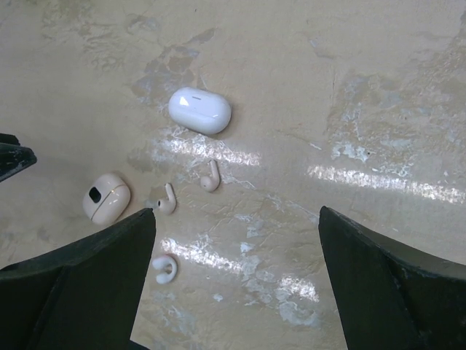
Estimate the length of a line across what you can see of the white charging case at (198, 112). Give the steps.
Actual size ~ 3.8 cm
Endpoints: (194, 130), (205, 91)
Size in pixels = sqrt((205 - 194)**2 + (130 - 91)**2) = 41 px
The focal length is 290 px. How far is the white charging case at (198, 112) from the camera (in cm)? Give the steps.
Distance from the camera = focal length * actual size / size in pixels = 290 * 3.8 / 41 = 26.9 cm
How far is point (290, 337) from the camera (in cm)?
24.2
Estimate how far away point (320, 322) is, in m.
0.236
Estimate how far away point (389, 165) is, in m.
0.234
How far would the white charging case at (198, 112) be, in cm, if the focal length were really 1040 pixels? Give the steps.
Distance from the camera = focal length * actual size / size in pixels = 1040 * 3.8 / 41 = 96.4 cm
